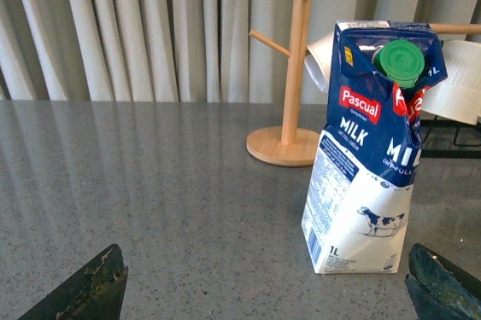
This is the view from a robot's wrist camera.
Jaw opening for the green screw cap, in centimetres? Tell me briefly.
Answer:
Looks like 2.9 cm.
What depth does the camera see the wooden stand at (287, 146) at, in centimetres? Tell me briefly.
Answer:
The wooden stand at (287, 146) sits about 50.6 cm away.
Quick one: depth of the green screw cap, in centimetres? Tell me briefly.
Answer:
That's 22.3 cm.
